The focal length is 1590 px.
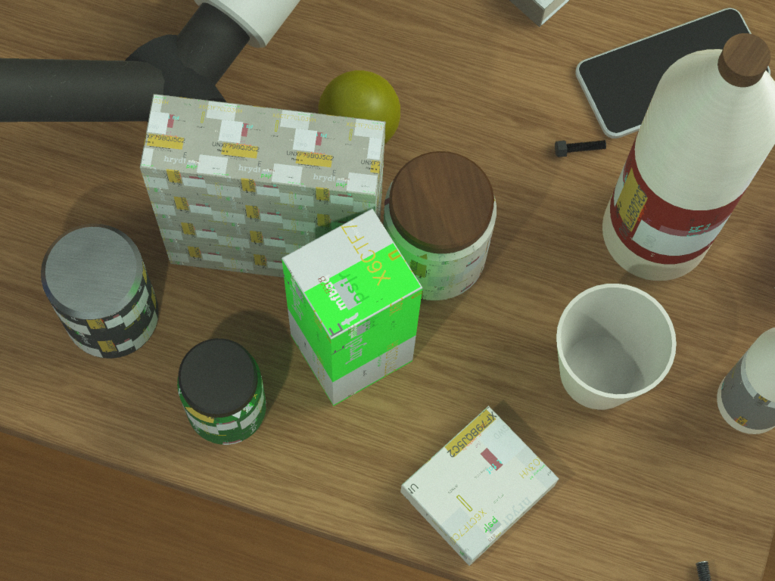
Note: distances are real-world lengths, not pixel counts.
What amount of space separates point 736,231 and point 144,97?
486 millimetres

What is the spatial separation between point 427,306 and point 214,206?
215 millimetres

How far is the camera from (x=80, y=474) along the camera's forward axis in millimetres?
2061

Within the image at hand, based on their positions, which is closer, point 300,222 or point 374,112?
point 300,222

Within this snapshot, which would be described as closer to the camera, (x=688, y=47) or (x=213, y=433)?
(x=213, y=433)

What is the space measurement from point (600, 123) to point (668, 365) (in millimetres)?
246

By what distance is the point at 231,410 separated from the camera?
3.753 feet

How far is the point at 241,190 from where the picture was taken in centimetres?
110.6

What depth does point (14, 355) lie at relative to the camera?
49.19 inches

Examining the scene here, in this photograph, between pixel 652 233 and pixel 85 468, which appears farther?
pixel 85 468

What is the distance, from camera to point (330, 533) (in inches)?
47.71

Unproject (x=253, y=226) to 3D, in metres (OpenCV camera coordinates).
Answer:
(-0.098, -0.047, 1.172)

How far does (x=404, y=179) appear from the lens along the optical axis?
1176 millimetres

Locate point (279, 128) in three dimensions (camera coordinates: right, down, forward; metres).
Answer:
(-0.074, -0.111, 1.099)

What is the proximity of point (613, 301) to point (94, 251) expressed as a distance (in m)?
0.39

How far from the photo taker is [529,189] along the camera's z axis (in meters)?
1.30

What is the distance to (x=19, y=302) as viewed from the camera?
126.3cm
